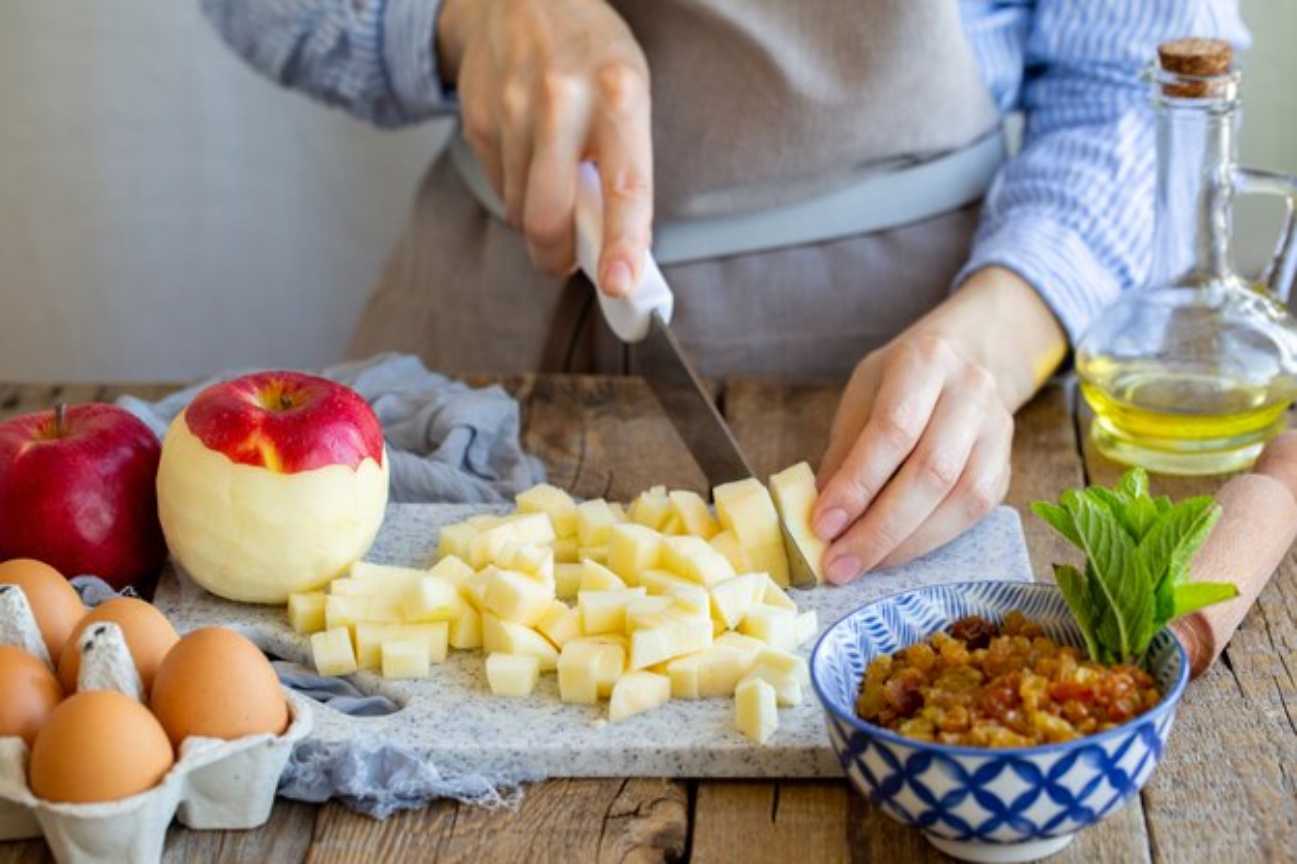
Q: Give me the depth of the red apple at (x=272, y=485).
A) 38.5 in B) 128.1 in C) 70.3 in D) 21.1 in
A: A)
Q: Report the depth value at point (x=1229, y=419).
A) 156.2 in B) 43.4 in C) 82.3 in
A: B)
Q: what is distance between the mint sprig at (x=1132, y=562) and the brown egg at (x=98, y=751)
A) 13.0 in B) 3.0 in C) 6.3 in
A: A)
Q: Roughly how far is the knife at (x=668, y=361) from point (x=1103, y=75) in the actual scene?
A) 11.1 in B) 21.0 in
A: A)
